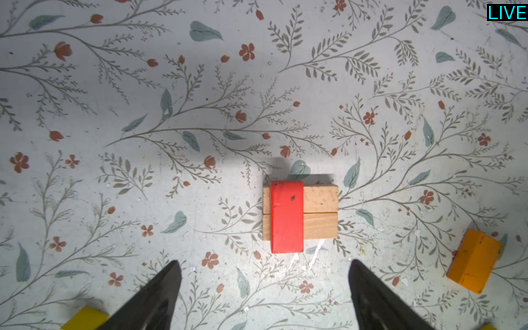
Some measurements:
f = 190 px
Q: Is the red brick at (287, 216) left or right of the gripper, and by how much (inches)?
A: right: 0.9
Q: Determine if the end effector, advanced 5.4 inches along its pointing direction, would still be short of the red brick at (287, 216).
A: no
